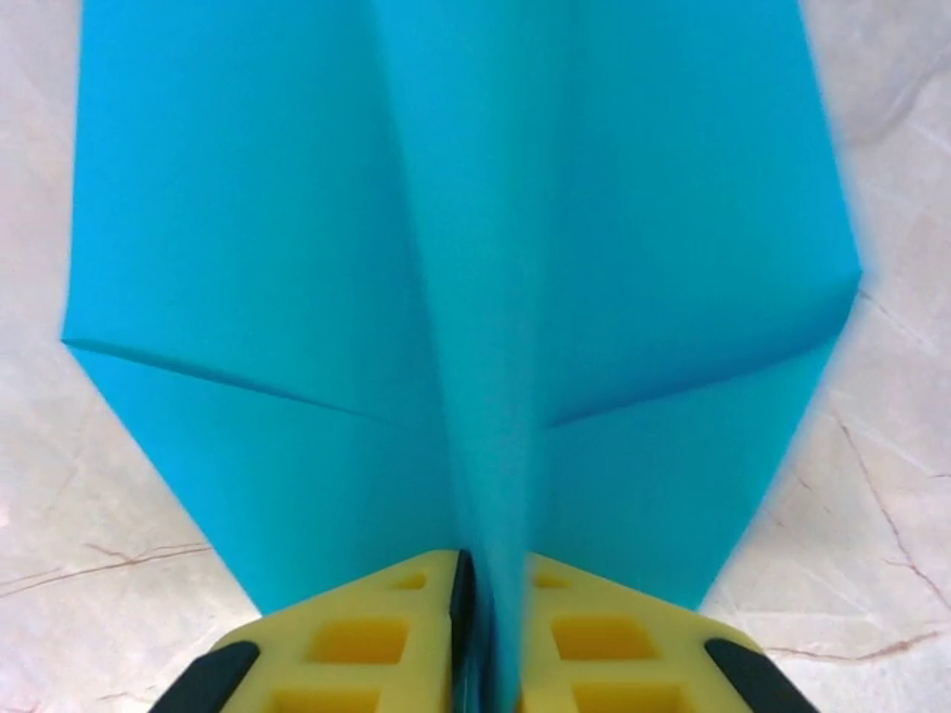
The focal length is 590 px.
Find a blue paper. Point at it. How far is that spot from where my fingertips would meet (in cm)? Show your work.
Where the fingertips would meet: at (477, 578), depth ≈ 9.3 cm
Blue paper: at (486, 275), depth ≈ 8.1 cm
Forward = object depth − fingertip depth = 8.1 − 9.3 = -1.2 cm
Right of the fingertips ≈ 0.1 cm
Down from the fingertips ≈ -4.7 cm
Straight-line distance = √(forward² + right² + down²) = √((-1.2)² + 0.1² + (-4.7)²) = 4.9 cm
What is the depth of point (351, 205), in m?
0.079
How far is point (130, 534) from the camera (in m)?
0.094
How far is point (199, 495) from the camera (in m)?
0.091
